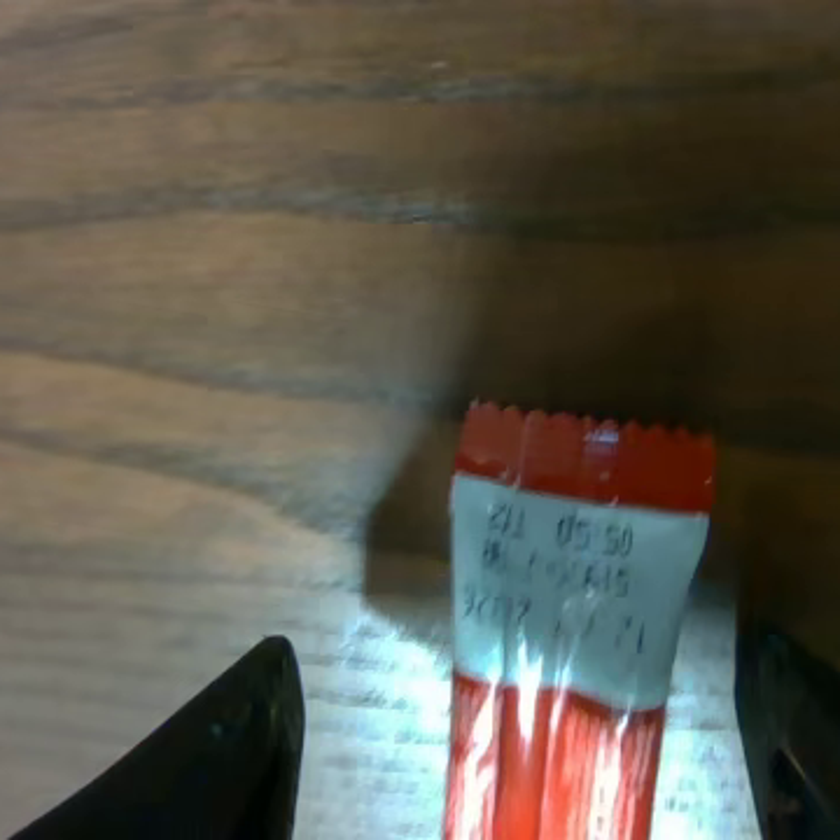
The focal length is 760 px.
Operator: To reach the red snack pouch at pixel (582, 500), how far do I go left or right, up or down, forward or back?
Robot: 1.0 centimetres right; 2.6 centimetres up; 0.4 centimetres forward
